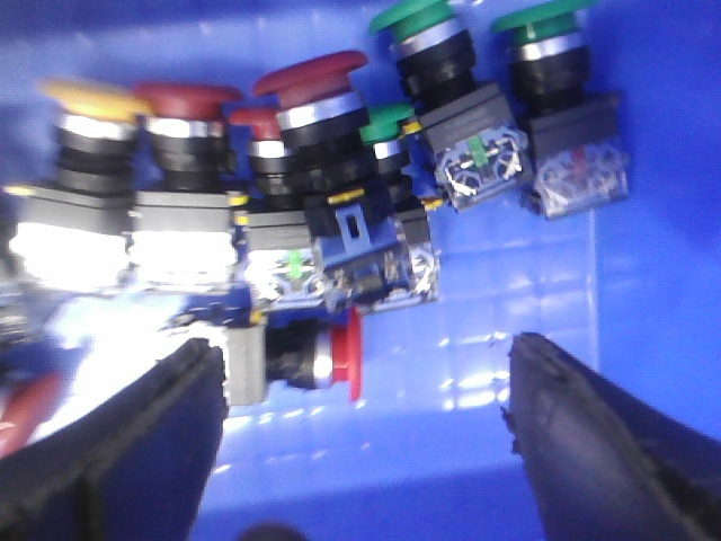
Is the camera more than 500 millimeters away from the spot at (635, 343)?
Nope

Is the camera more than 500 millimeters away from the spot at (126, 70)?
Nope

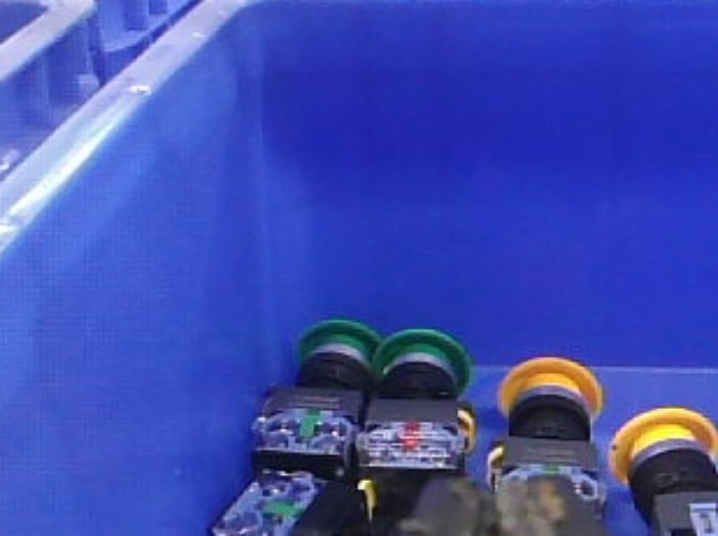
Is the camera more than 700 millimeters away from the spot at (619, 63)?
Nope

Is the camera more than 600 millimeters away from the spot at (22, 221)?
Nope

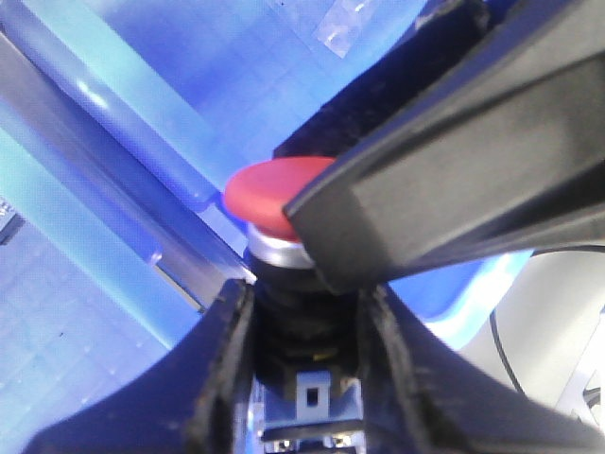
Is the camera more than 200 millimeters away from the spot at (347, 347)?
Nope

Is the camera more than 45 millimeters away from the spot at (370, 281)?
Yep

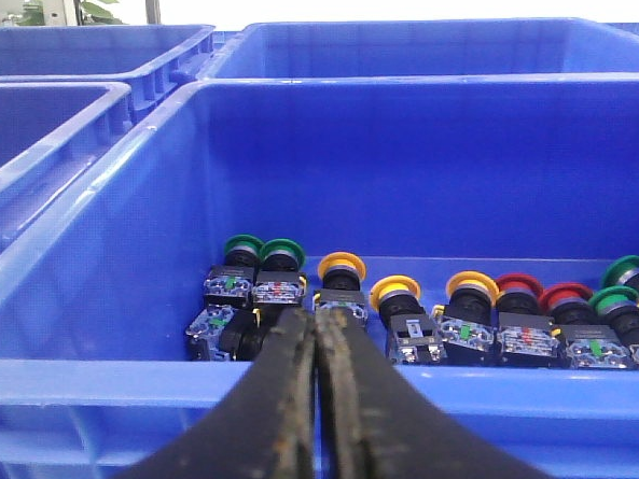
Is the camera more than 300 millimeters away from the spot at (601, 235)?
Yep

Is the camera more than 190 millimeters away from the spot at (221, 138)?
Yep

